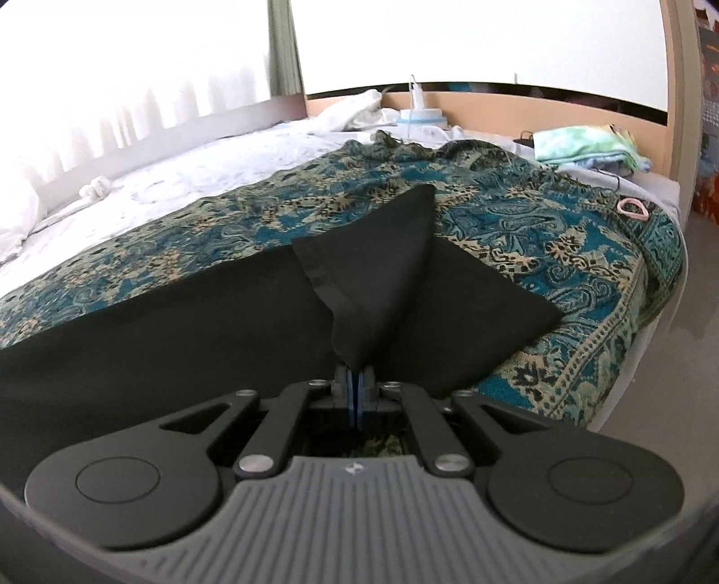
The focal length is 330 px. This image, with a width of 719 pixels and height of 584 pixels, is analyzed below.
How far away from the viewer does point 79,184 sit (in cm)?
113.6

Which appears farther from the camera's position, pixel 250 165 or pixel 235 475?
pixel 250 165

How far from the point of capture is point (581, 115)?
570 mm

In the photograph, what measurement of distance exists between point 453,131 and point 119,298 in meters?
0.73

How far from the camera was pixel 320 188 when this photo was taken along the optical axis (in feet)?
1.62

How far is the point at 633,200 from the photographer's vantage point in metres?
0.32

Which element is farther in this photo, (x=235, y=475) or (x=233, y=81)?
(x=233, y=81)

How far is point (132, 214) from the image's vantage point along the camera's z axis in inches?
23.97

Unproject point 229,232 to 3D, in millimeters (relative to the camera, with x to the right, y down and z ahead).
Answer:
(-159, -67, 405)

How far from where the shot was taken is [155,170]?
1081mm

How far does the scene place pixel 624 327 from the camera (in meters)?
0.18

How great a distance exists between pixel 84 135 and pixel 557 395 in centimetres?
182.4

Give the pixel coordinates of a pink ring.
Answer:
(632, 209)

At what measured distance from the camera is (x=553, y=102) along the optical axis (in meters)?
0.61

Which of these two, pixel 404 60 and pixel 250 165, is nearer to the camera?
pixel 250 165

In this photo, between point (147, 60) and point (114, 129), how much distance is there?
1.228ft

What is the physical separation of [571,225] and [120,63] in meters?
1.81

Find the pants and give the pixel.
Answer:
(180, 324)

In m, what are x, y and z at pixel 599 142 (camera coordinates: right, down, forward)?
(0.408, -0.238, 0.415)
